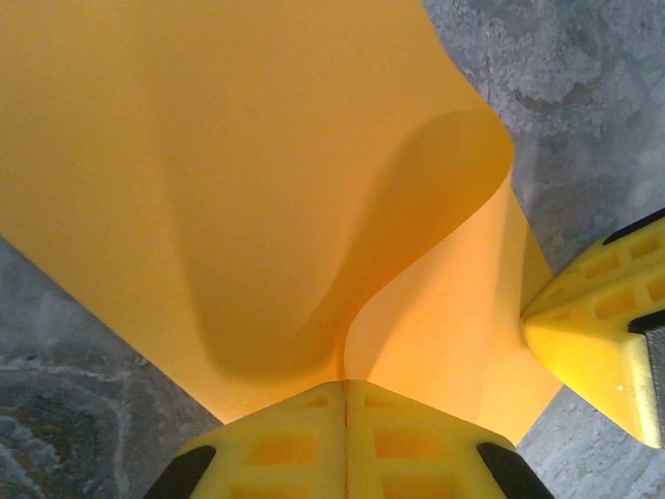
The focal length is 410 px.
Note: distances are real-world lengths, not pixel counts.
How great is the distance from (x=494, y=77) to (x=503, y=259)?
52 millimetres

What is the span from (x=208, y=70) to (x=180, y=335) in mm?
52

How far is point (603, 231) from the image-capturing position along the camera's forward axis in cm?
14.3

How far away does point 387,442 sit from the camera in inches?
2.75

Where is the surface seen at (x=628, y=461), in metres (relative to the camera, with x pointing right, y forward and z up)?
(0.126, 0.175, -0.092)

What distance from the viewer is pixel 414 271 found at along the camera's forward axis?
107 mm

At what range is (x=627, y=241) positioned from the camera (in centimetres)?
11.9

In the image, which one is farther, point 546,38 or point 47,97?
point 546,38

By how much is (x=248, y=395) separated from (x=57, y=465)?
0.037 meters

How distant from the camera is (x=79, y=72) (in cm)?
6.9

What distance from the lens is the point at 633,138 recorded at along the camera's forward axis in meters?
0.144

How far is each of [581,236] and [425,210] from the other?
0.225 feet

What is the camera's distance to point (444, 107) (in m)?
0.104

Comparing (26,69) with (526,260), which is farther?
(526,260)

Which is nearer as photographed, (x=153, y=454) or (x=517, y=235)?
(x=153, y=454)

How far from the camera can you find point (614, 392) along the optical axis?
0.101 meters

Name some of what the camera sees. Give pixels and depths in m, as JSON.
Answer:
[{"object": "paper", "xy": [259, 187], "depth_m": 0.085}]

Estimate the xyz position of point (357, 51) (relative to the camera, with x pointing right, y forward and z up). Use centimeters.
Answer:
(0.5, 9.1, 4.5)
